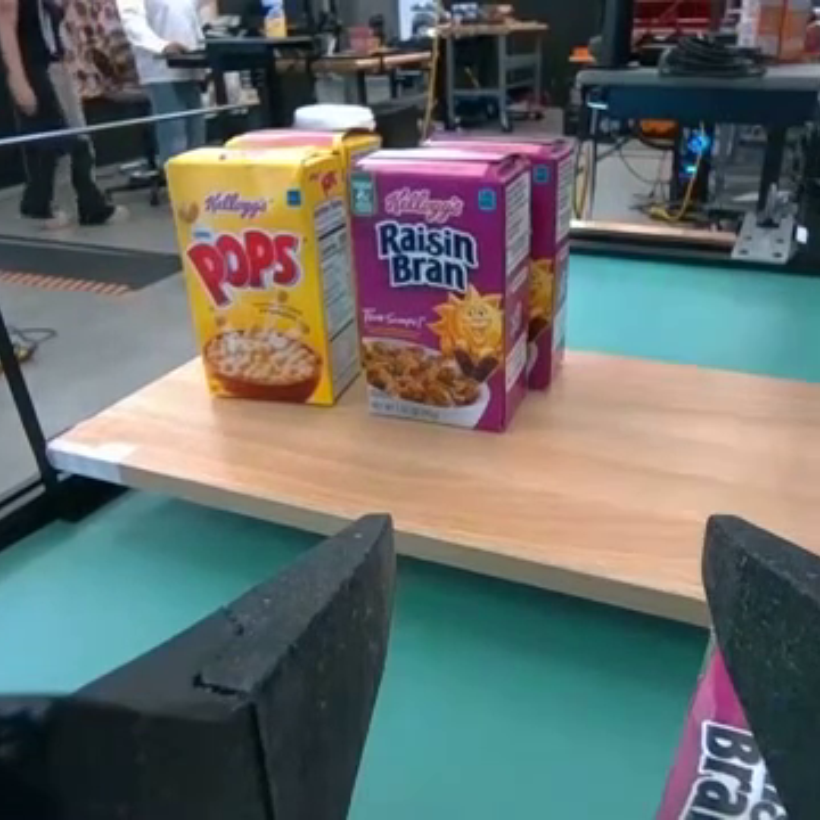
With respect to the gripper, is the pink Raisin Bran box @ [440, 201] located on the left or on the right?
left

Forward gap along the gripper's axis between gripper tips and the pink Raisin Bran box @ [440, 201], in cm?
22.6

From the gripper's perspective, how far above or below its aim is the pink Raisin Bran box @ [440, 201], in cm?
up 3.5

